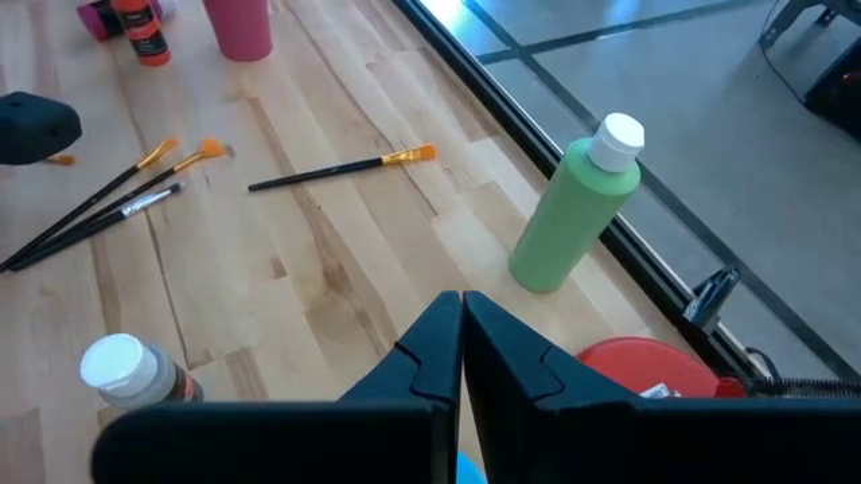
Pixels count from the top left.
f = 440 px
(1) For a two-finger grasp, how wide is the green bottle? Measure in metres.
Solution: 0.047 meters.
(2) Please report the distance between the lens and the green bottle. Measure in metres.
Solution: 0.287 meters.
